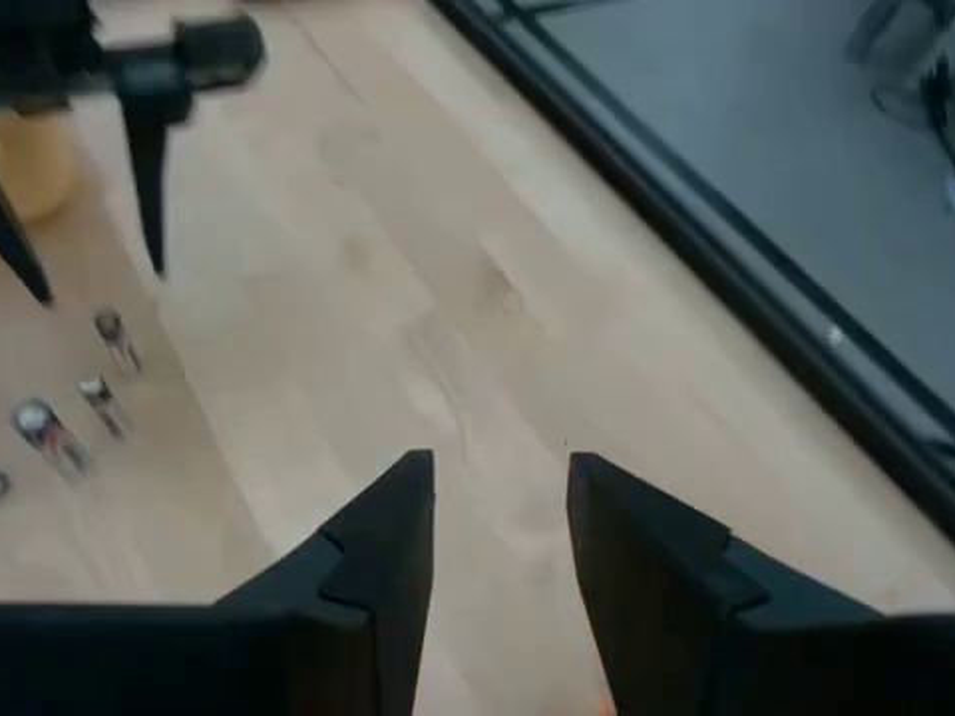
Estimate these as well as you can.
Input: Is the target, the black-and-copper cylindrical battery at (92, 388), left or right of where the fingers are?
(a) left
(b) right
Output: (a) left
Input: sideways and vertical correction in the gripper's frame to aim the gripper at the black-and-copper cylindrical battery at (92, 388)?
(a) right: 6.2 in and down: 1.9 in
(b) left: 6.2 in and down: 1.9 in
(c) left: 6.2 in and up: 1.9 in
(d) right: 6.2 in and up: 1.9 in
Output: (b) left: 6.2 in and down: 1.9 in
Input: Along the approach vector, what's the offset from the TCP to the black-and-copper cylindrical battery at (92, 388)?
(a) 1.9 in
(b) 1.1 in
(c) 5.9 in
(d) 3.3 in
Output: (c) 5.9 in
